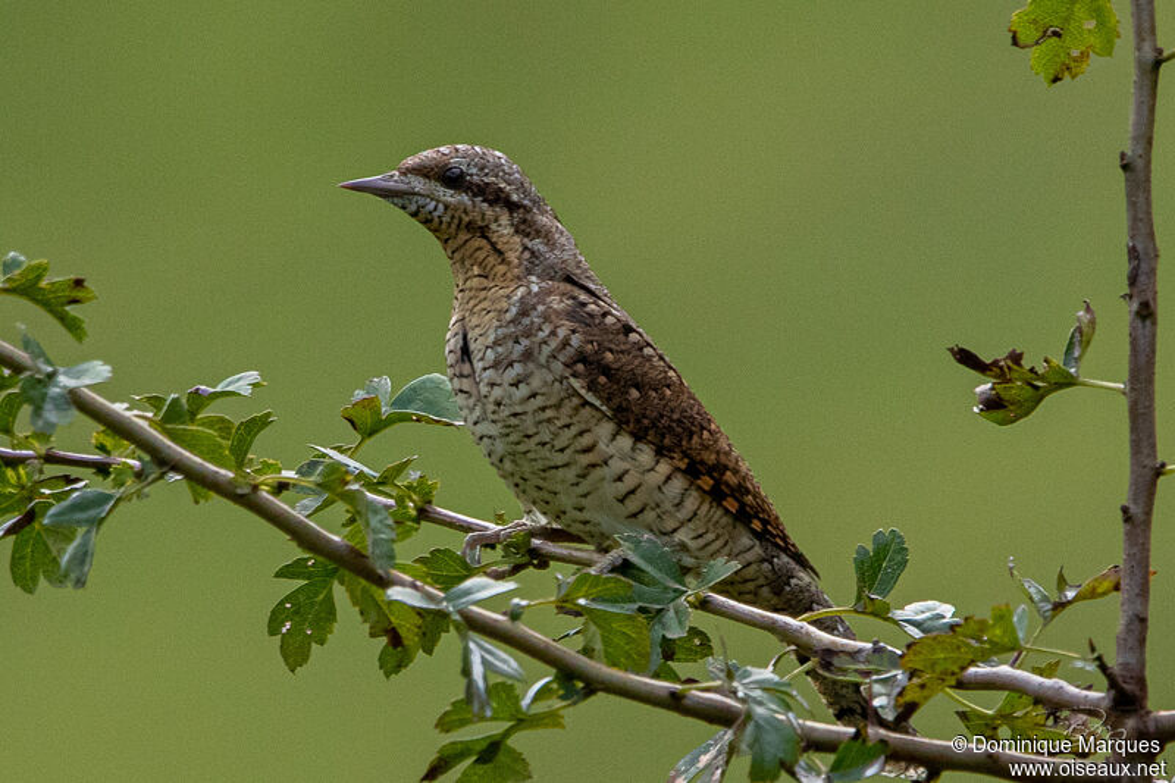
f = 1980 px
The distance between the camera and the serrated leaf @ 403,406 comes out to 373 millimeters.
The z-distance from the camera to the small green leaflet @ 1025,379 is 326 millimeters.
Weighing pixel 516,432 against pixel 60,382 for camera distance, the nearer is pixel 60,382.
Pixel 495,313 appears at a camera distance of 457 millimeters.
The z-distance from the camera to the bird is 450 millimeters.
The serrated leaf @ 403,406 lies at a distance from the small green leaflet @ 1025,379 of about 117 millimeters.
